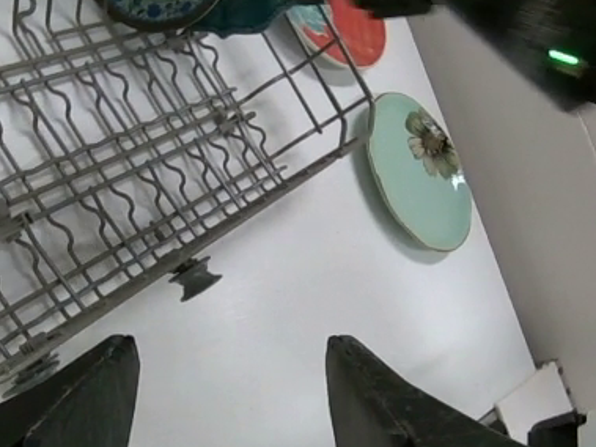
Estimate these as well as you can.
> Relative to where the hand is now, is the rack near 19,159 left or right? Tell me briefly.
Looks like left.
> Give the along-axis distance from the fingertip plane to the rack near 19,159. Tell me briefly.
I'd say 230 mm.
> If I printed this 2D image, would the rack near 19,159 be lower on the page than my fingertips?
No.
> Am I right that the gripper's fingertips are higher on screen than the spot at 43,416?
Yes.
